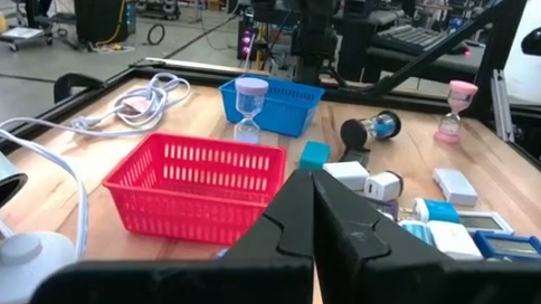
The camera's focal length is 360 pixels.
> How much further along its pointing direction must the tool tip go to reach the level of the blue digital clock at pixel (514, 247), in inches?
about 7.6 inches
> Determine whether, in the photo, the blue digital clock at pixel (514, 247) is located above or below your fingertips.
below
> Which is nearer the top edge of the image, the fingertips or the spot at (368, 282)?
the fingertips
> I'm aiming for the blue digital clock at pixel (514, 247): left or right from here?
right
